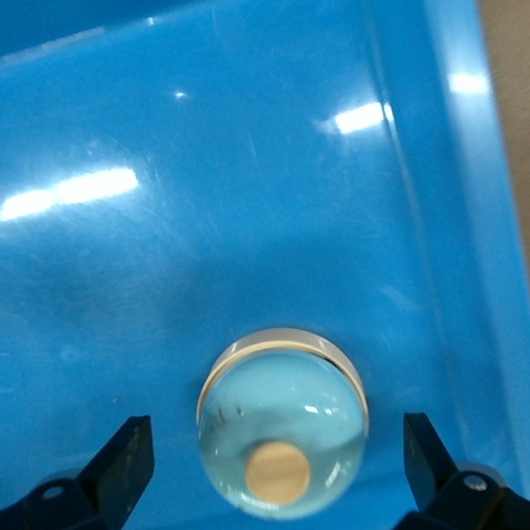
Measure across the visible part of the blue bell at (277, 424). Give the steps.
Actual size ≈ 6.1 cm
Edges: (197, 424), (369, 424)
Size in pixels = 369 - 197 = 172 px
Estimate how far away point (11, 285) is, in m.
0.17
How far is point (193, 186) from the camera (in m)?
0.16
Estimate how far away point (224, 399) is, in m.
0.14
